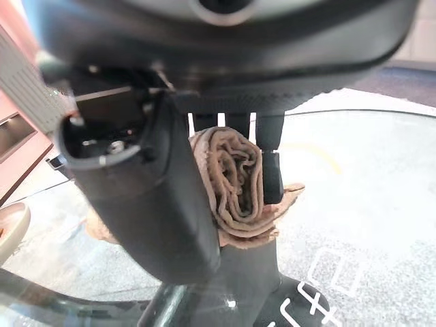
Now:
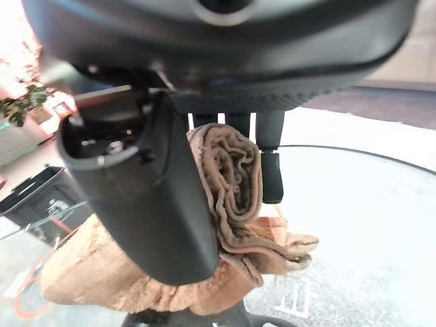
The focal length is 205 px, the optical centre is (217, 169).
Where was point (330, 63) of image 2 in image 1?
on the gripper
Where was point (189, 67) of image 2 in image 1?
on the gripper
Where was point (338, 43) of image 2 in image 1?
on the gripper
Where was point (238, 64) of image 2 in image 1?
on the gripper
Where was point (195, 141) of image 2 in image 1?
moved
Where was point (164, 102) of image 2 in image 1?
on the gripper
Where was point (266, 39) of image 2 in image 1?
on the gripper
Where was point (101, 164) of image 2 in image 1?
on the gripper
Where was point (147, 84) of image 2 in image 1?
on the gripper
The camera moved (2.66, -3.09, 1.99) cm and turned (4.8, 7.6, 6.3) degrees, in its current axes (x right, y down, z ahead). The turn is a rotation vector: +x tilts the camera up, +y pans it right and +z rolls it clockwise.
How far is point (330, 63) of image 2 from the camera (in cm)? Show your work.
Match in image 1: it moves with the camera, so can't triangulate
Estimated depth ≈ 4.7 cm
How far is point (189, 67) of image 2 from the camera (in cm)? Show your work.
Match in image 1: it moves with the camera, so can't triangulate
Estimated depth ≈ 4.7 cm
